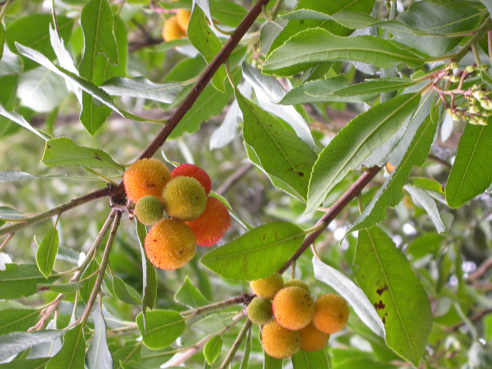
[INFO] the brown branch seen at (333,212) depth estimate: 320 millimetres
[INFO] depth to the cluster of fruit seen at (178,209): 272 millimetres
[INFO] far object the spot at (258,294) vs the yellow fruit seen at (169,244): The spot at (258,294)
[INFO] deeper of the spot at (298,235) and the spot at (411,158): The spot at (298,235)
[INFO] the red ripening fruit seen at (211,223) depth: 292 millimetres
